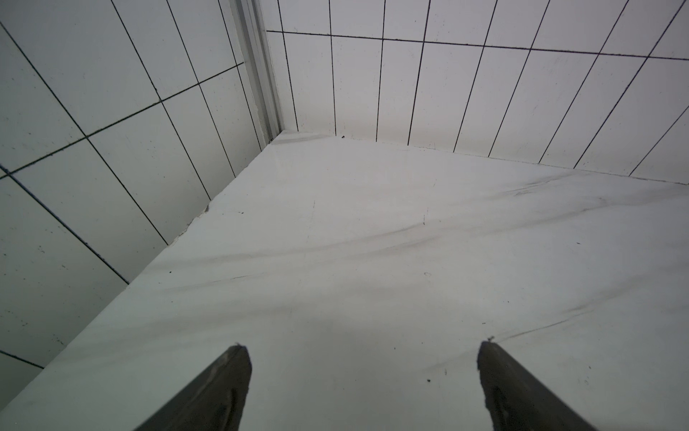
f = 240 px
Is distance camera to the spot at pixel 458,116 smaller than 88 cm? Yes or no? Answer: yes
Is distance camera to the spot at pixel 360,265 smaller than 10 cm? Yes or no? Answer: no
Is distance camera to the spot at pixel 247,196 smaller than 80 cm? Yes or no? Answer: yes
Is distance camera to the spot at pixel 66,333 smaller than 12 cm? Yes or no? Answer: no
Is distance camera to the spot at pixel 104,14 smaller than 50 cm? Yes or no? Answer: yes
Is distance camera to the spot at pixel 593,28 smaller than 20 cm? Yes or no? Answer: no
